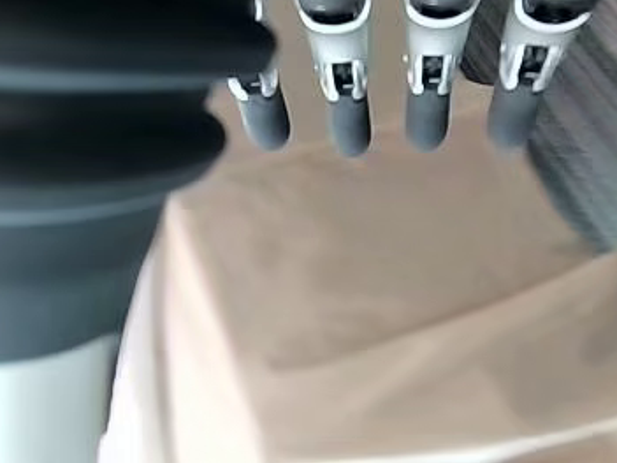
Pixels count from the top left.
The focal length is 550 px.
Question: does pixel (505, 138) sit closer to the lens than pixel (127, 277) does
(a) Yes (b) No
Answer: (b) No

Question: depth of pixel (292, 229)
(a) 67.2 cm (b) 41.5 cm (c) 108.8 cm
Answer: (b) 41.5 cm

Question: depth check: pixel (413, 367) vs pixel (605, 66), which is farther
(a) pixel (605, 66) (b) pixel (413, 367)
Answer: (a) pixel (605, 66)

Question: What's the range from the camera to pixel (612, 11)?
(a) 33.1 cm (b) 66.1 cm
Answer: (b) 66.1 cm

